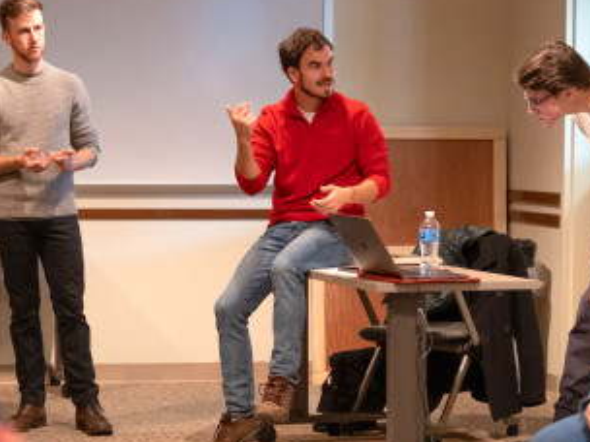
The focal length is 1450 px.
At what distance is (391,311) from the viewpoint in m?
4.63

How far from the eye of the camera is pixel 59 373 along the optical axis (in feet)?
22.7

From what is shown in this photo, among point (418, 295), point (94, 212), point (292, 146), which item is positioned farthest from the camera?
point (94, 212)

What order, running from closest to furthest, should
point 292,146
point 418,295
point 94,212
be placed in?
point 418,295
point 292,146
point 94,212

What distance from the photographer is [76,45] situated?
708 cm

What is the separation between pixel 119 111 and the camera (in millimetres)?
7120

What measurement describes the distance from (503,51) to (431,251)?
2.54 meters

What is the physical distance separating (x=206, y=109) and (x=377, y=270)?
2583mm

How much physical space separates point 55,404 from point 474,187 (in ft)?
8.09

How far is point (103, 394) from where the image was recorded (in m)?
6.83

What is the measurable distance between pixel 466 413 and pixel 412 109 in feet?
6.09

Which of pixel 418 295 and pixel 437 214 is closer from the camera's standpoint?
pixel 418 295

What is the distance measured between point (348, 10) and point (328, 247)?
2.22m

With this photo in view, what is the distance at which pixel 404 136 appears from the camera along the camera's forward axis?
7384 millimetres

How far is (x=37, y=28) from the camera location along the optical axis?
572 cm

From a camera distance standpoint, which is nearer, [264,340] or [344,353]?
[344,353]

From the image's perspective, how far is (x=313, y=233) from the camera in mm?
5435

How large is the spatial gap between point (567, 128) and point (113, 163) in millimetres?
2196

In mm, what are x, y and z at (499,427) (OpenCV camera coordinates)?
(817, 824, 5724)

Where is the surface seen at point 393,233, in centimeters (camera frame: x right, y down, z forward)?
(50, 7, 742)

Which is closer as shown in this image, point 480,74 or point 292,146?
point 292,146

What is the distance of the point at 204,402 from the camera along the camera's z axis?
260 inches

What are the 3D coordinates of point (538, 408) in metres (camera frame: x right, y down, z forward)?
(1.11, 0.85, 6.54)
